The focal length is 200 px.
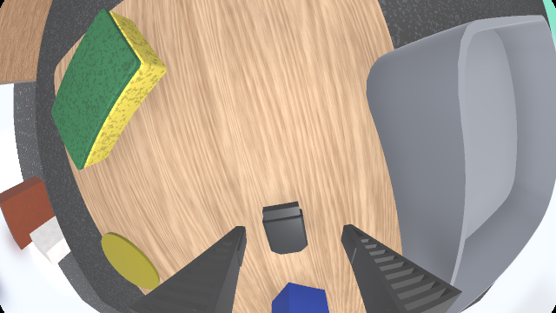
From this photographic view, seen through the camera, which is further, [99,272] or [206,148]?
[99,272]

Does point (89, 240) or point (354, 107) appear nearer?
point (354, 107)

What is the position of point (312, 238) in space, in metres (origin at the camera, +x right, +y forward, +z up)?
(0.027, 0.142, -0.064)

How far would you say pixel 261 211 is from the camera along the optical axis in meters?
0.14

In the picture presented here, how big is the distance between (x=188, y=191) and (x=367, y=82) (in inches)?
5.74

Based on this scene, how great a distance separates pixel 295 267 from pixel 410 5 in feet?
0.77

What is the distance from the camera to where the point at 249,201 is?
0.13m

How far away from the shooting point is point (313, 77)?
11.2cm

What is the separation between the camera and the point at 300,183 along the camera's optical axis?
0.13m

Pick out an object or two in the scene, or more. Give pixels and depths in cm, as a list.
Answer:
- sponge (103, 87): 7.9 cm
- coaster (129, 261): 15.6 cm
- plug (285, 228): 12.5 cm
- bin (440, 148): 5.9 cm
- cube (300, 300): 13.9 cm

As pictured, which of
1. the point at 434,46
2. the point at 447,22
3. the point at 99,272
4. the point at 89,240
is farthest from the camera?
the point at 99,272

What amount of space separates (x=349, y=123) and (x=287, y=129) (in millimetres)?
41

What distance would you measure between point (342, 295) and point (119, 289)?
1.075 ft

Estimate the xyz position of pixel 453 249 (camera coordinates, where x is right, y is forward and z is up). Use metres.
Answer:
(0.087, 0.061, -0.046)

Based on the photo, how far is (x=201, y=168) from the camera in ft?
0.42

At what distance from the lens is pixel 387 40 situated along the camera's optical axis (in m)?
0.10

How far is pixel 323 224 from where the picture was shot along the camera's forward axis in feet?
0.46

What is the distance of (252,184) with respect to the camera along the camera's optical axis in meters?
0.13
